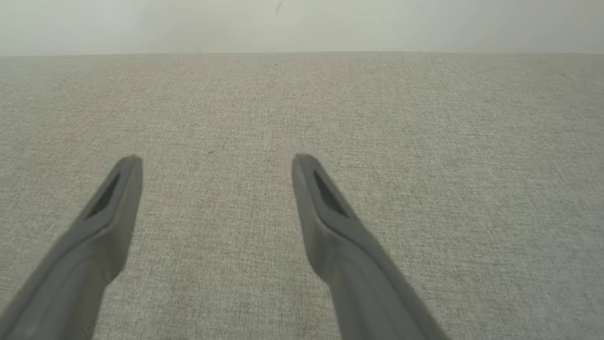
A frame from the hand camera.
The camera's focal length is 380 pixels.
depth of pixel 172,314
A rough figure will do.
about 6 inches
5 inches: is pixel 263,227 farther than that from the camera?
yes
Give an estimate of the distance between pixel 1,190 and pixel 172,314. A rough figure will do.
about 5 inches
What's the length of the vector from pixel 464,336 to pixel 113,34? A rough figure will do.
about 21 inches
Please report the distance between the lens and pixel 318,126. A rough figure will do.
about 9 inches
